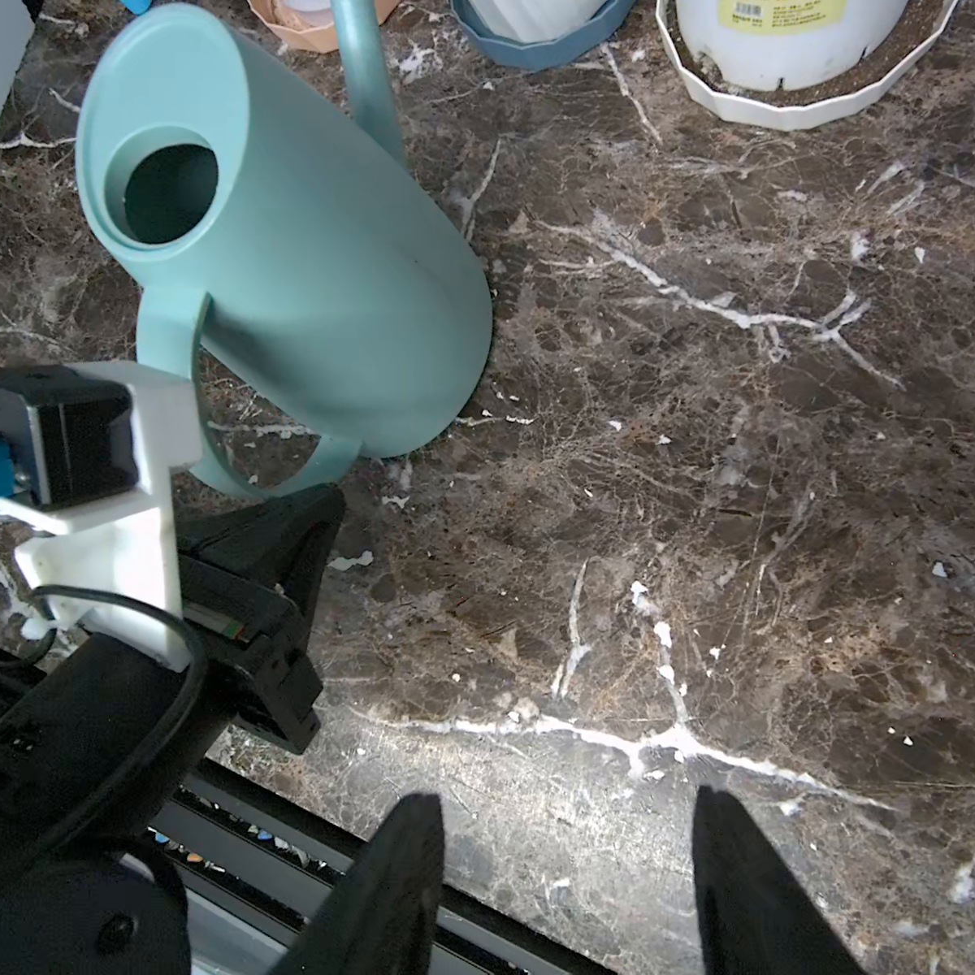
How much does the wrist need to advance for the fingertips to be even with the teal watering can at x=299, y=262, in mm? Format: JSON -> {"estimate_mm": 168}
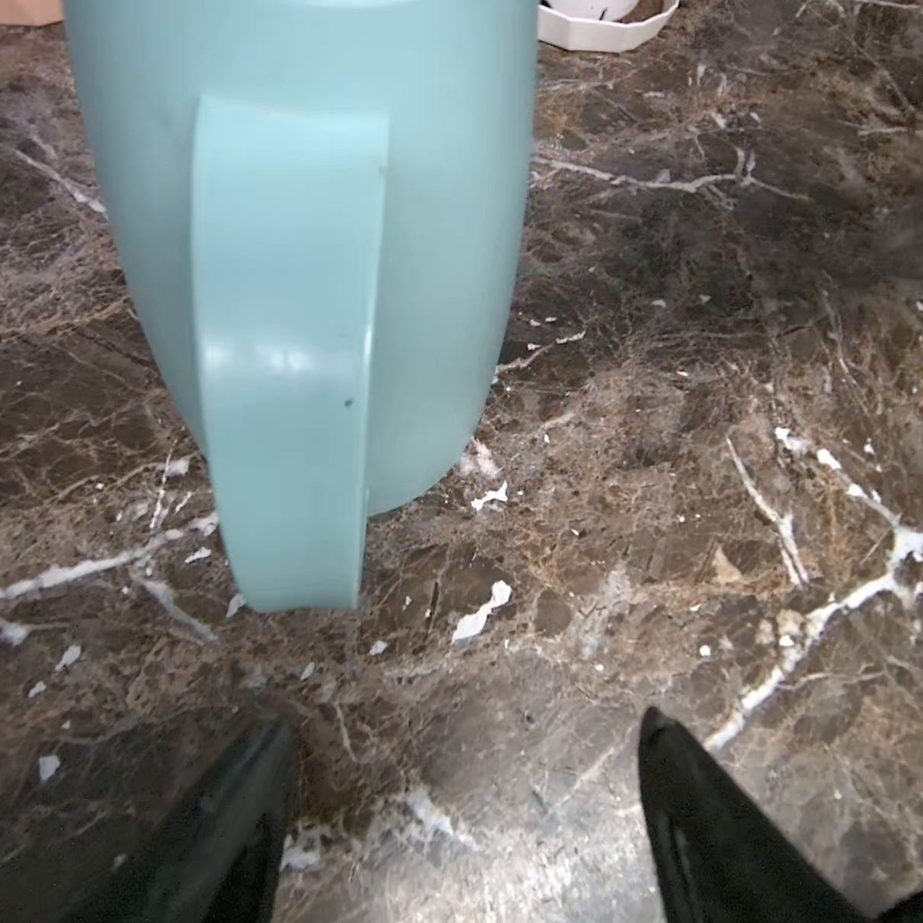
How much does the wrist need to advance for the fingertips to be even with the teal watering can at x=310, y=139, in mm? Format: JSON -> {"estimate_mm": 21}
